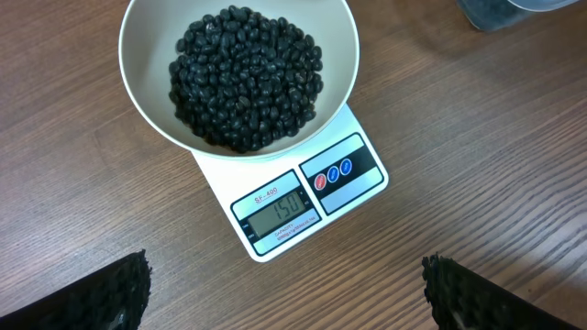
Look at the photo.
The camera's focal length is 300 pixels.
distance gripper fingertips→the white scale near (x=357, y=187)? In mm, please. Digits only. 200
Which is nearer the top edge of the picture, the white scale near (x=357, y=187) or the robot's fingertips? the white scale near (x=357, y=187)
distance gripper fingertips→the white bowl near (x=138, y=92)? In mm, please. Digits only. 174
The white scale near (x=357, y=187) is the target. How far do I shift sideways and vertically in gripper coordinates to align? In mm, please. 60 to the right; 72 down
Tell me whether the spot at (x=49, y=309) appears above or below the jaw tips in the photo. below
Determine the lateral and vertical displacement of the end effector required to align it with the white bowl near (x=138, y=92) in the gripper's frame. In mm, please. 107 to the left; 28 up
